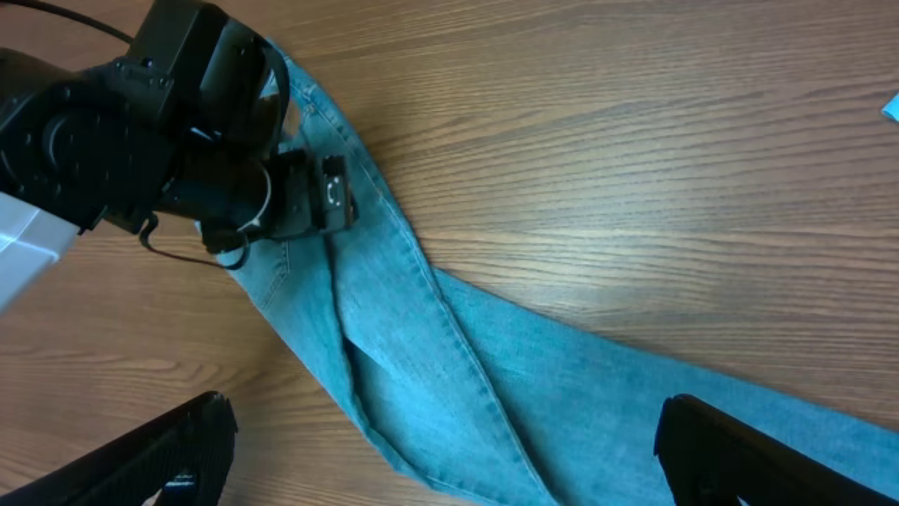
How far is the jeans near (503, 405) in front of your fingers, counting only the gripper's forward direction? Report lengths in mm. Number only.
270

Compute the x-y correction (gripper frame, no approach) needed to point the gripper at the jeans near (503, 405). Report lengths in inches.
right: 2.2 / down: 9.8

